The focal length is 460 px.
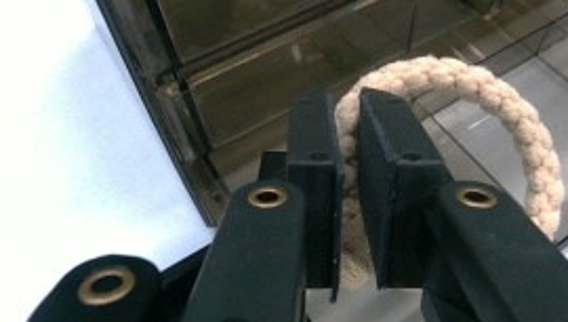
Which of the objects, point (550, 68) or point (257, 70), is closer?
point (257, 70)

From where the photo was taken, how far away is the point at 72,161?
7.28 inches

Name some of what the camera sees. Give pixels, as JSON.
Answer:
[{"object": "braided rope ring", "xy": [516, 112]}]

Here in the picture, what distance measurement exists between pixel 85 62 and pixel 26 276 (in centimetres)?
10.4

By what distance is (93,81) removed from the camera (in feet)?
0.690

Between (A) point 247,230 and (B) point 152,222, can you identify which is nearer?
(A) point 247,230

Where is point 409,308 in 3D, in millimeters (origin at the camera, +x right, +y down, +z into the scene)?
(38, 45, 137)

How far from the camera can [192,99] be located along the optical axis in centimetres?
11.1

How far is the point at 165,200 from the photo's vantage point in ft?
0.557

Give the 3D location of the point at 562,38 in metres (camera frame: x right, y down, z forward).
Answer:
(0.123, -0.054, 0.192)

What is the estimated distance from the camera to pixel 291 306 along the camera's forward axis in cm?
5.2

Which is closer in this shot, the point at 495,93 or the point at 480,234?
the point at 480,234

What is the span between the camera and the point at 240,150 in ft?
0.445

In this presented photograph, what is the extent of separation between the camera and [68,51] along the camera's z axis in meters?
0.223

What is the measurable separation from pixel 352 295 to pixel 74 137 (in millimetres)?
129

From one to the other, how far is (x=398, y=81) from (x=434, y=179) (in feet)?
0.167

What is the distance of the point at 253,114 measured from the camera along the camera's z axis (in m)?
0.128

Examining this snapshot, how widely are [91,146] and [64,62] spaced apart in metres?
0.057
